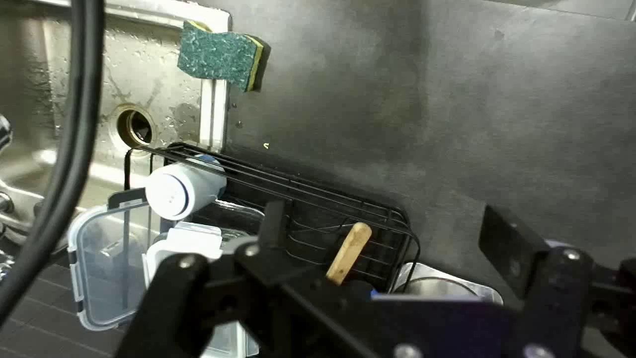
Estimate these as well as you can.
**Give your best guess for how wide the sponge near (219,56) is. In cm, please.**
6.7

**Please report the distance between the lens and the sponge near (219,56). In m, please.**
0.504

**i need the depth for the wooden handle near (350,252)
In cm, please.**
50.4

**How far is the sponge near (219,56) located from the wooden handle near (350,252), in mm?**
326

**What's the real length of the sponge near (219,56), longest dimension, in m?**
0.120

